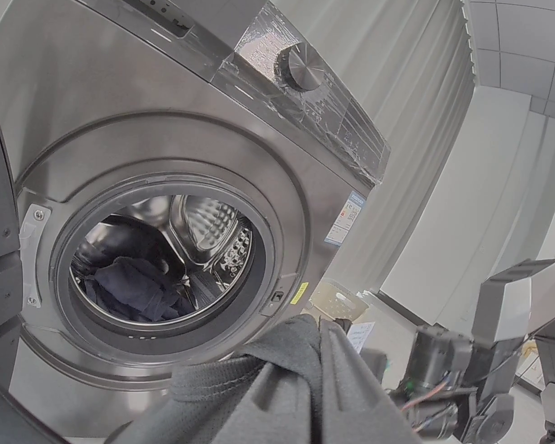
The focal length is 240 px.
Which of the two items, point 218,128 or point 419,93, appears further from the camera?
point 419,93

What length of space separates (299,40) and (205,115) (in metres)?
0.146

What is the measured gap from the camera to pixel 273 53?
219 millimetres

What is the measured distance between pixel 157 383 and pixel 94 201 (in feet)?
1.159

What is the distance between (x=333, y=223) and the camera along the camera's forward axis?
1.396ft

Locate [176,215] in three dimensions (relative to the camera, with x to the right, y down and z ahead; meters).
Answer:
(-0.245, -0.013, 0.551)

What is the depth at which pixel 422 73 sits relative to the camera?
3.953 ft

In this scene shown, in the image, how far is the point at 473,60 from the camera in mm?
1673

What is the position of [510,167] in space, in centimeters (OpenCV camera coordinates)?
(241.5, -51.9, 167.9)

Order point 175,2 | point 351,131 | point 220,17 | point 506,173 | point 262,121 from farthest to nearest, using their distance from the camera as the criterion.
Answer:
point 506,173, point 351,131, point 262,121, point 220,17, point 175,2

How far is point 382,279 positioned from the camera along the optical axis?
230.9 cm

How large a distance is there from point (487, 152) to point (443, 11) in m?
1.561

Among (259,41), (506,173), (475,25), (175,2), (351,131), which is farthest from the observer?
(506,173)

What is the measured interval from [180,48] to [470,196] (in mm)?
2705

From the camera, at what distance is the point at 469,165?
6.351 feet

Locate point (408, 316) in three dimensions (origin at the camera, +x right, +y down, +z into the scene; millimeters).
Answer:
(1338, 1023, 2149)

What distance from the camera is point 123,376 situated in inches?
13.03

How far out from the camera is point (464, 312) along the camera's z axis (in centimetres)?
185.1

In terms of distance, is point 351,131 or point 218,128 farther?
point 351,131

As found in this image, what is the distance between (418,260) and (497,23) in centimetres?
251.4

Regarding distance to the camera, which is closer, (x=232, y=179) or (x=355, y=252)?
(x=232, y=179)

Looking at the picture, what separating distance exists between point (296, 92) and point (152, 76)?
16.0cm

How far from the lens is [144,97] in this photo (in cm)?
18.5
